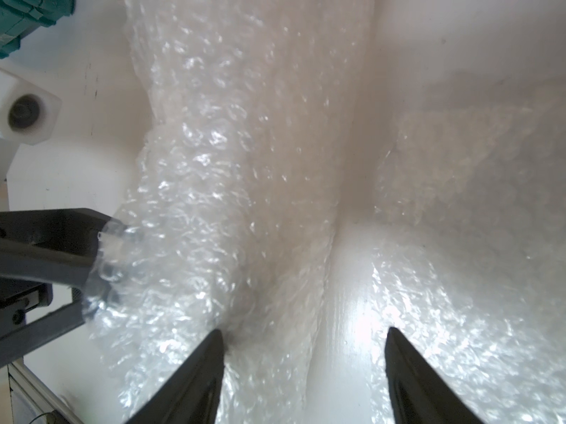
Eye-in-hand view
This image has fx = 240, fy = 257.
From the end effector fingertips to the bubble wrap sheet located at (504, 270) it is ten centimetres.
